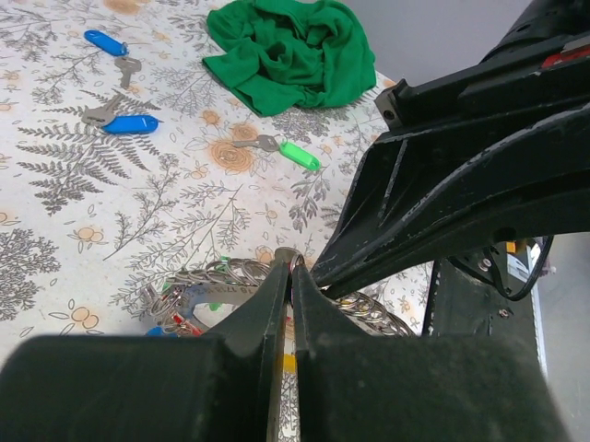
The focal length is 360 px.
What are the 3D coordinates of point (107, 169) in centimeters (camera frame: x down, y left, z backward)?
(-4.5, 15.4, -28.9)

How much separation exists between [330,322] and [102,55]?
40.4 cm

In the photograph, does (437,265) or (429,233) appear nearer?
(429,233)

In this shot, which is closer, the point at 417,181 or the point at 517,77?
the point at 517,77

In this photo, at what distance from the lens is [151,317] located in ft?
0.768

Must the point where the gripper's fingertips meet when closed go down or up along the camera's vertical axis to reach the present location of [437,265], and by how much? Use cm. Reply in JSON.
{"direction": "down", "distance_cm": 2.3}

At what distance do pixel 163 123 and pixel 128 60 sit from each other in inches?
3.94

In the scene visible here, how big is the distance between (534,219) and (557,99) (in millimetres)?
42

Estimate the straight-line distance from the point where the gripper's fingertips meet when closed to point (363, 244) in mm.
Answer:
34

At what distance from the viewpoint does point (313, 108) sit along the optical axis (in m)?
0.459

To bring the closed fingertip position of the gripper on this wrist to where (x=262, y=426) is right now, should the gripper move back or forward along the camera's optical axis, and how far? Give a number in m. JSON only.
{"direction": "back", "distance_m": 0.084}

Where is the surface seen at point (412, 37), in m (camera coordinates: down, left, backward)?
(-0.322, -0.197, -0.607)

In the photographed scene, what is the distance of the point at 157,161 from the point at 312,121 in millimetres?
206

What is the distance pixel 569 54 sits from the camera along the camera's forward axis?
0.114m

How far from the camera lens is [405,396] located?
3.1cm

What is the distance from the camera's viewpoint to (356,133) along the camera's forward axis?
46.3 cm

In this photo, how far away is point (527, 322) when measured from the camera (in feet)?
1.193

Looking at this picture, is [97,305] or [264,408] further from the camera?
[97,305]

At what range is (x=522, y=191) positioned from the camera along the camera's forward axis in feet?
0.428

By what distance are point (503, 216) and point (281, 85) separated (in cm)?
37.1

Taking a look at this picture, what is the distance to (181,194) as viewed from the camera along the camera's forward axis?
0.302 meters

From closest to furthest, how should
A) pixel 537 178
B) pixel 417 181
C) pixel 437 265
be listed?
pixel 537 178 → pixel 417 181 → pixel 437 265

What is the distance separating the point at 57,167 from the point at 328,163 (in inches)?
10.12

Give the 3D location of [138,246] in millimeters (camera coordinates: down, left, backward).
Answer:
(15, 116, -261)

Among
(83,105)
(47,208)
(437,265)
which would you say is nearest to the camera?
(47,208)

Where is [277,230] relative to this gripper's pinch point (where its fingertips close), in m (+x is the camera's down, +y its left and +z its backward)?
(-0.014, 0.014, -0.169)

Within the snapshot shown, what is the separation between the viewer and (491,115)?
13.4cm
